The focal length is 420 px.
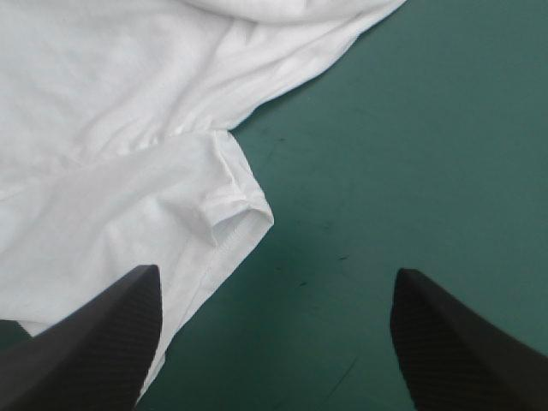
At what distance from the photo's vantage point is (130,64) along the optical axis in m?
0.285

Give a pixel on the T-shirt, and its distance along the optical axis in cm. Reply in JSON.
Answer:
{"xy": [104, 128], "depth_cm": 27.8}

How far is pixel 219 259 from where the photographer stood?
272 mm

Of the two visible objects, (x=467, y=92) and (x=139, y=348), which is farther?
(x=467, y=92)

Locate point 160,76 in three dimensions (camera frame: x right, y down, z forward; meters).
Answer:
(-0.075, -0.073, 0.284)

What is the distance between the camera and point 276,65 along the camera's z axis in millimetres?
287

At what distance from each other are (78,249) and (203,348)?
0.102 metres

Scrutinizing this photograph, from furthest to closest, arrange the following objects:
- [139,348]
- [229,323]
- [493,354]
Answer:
[229,323] → [139,348] → [493,354]

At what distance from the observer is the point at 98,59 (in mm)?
284

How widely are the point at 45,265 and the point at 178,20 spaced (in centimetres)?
18.2

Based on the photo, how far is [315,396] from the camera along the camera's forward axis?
0.888ft

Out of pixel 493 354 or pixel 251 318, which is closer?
pixel 493 354

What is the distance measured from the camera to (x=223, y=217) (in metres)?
0.274

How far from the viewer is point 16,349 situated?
0.077 meters

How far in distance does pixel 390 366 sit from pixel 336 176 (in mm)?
127

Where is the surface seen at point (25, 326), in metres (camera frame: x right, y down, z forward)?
(-0.154, 0.088, 0.265)

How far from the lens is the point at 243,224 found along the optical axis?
0.905 feet

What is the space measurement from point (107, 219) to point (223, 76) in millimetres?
121
